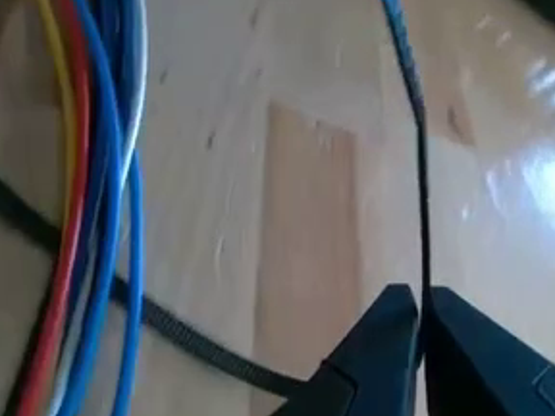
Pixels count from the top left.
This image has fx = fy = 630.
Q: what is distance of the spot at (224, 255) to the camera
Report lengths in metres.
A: The camera is 0.146 m from the spot at (224, 255).
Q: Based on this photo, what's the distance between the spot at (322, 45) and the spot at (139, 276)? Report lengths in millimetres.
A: 118 mm
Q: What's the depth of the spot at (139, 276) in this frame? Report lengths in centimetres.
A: About 13.0 cm from the camera.
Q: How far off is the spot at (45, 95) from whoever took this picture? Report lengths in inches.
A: Somewhere near 5.8 in.
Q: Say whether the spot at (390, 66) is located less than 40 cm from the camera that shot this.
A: Yes.
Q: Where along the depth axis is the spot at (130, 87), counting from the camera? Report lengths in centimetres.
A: Estimated at 14.9 cm.
